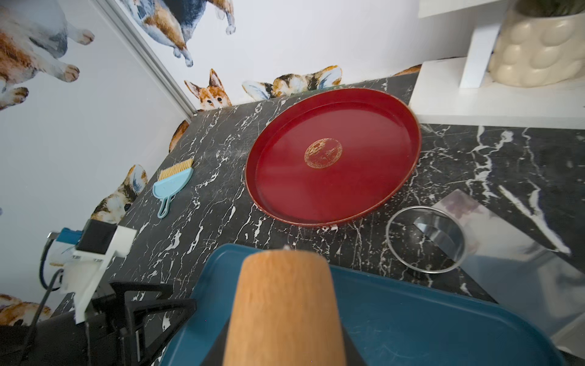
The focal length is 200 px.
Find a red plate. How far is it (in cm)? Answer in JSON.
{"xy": [334, 156], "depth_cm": 37.1}
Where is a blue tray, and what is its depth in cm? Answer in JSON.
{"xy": [409, 324], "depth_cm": 20.5}
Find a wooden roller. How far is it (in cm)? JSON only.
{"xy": [285, 324], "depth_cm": 6.3}
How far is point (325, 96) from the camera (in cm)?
45.1
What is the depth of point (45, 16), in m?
0.45
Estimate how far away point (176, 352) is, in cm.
27.8
